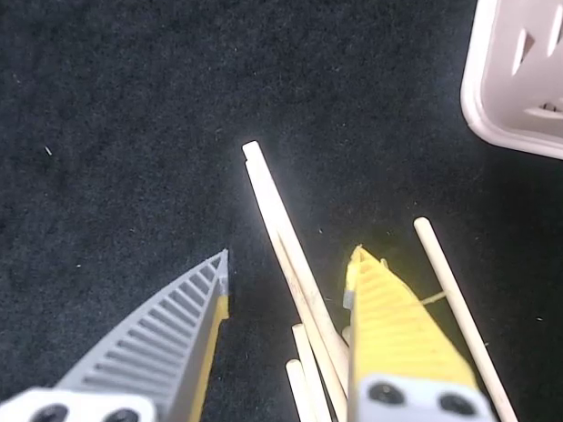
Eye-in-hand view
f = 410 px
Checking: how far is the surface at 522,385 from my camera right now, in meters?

approx. 0.166 meters

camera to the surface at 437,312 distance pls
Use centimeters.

approx. 16.4 centimeters

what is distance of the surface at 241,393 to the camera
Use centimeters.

approx. 16.0 centimeters

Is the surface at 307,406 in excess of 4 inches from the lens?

yes

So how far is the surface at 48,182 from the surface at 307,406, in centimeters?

approx. 12.9 centimeters

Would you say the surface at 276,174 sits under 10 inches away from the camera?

yes

